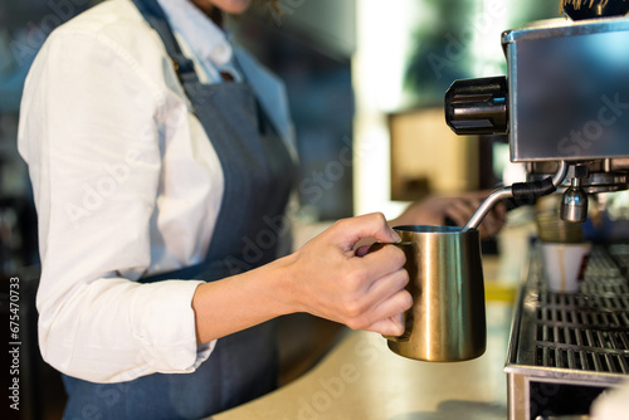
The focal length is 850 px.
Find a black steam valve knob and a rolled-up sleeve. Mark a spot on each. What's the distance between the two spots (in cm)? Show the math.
Black steam valve knob: pixel (477, 106), depth ≈ 76.8 cm
Rolled-up sleeve: pixel (102, 215), depth ≈ 83.0 cm
Difference across the image ≈ 36.9 cm
Depth difference = 83.0 − 76.8 = 6.2 cm
Straight-line distance = √(difference across the image² + depth difference²) = √(36.9² + 6.2²) = 37.4 cm
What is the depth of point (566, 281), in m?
1.10
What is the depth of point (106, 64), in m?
0.88
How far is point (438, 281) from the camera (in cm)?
74.1
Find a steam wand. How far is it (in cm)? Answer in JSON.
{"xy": [517, 194], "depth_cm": 74.8}
